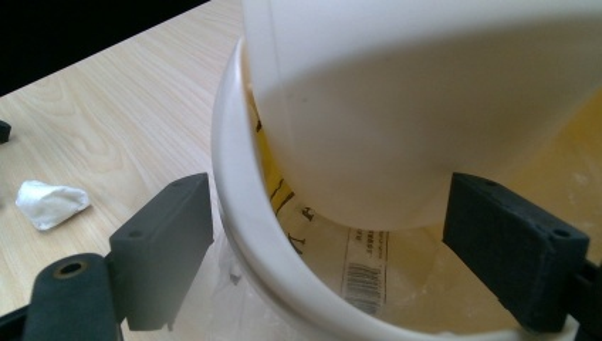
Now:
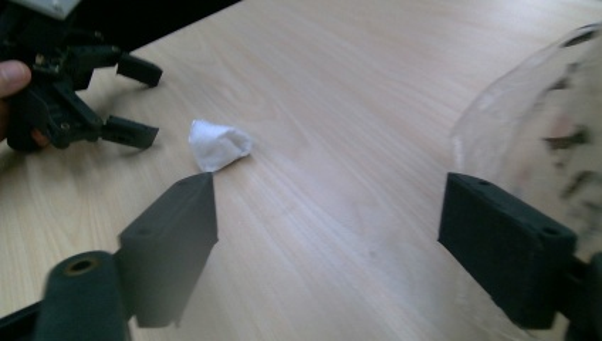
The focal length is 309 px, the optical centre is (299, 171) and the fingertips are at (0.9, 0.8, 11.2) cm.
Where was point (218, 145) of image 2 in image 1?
[45, 205]
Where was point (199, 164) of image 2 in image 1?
[33, 223]
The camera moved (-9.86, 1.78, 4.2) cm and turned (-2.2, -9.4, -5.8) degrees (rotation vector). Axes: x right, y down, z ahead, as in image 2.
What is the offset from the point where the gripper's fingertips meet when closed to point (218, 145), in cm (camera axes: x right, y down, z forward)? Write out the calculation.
Match in image 1: (45, 205)
Lens distortion: small
Without the rotation = (45, 205) rotated by (2.2, 9.4, 5.8) degrees = (120, 169)
Parallax in x = 120 - 218 = -98 px
Pixels from centre = 120 - 299 = -179 px
Depth = (focal length * move right - pixels from centre * move ahead) / parallax = (309 * (-9.86) - (-179) * 4.2) / (-98) = (-3046.74 - (-751.8)) / (-98) = -2294.94 / (-98) = 23.4 cm
Right of the camera = (x - centre x) * depth / focal length = (218 - 299) * 23.4 / 309 = -6.1 cm
Down from the camera = (y - centre y) * depth / focal length = (145 - 171) * 23.4 / 309 = -2.0 cm
From the fingertips = (right, down, depth) - fingertips = (-6.1, -2.0, 23.4) - (0.9, 0.8, 11.2) = (-7.0, -2.8, 12.2) cm
Is that point where the fingertips would close? no
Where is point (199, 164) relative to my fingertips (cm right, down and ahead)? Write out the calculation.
Match in image 1: (33, 223)
Lens distortion: small
Without the rotation = (33, 223) rotated by (2.2, 9.4, 5.8) degrees = (109, 184)
Parallax in x = 109 - 199 = -90 px
Pixels from centre = 109 - 299 = -190 px
Depth = (focal length * move right - pixels from centre * move ahead) / parallax = (309 * (-9.86) - (-190) * 4.2) / (-90) = (-3046.74 - (-798)) / (-90) = -2248.74 / (-90) = 25.0 cm
Right of the camera = (x - centre x) * depth / focal length = (199 - 299) * 25.0 / 309 = -8.1 cm
Down from the camera = (y - centre y) * depth / focal length = (164 - 171) * 25.0 / 309 = -0.6 cm
From the fingertips = (right, down, depth) - fingertips = (-8.1, -0.6, 25.0) - (0.9, 0.8, 11.2) = (-9.0, -1.4, 13.8) cm
Is that point where the fingertips would close? no
